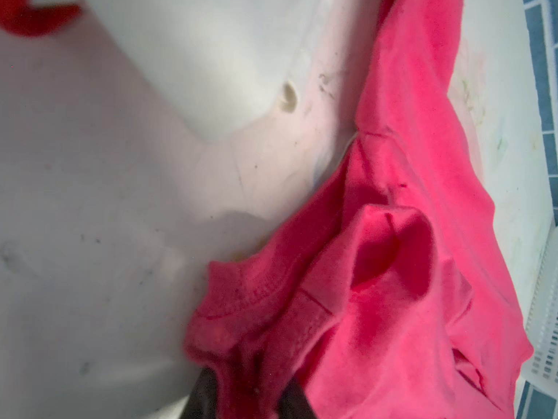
Relative to point x=343, y=218, how far back does point x=426, y=38 sit (cm)? A rough figure will do.
=> 3
How far off is point x=437, y=363 from whoever took this picture (cm)? A rough figure will do.
=> 14
Is point x=477, y=45 nearer to the camera than point x=531, y=137, or the other way round?
=> point x=477, y=45
From the camera's viewpoint, is point x=315, y=240 closer in than point x=77, y=374? True or false?
=> false
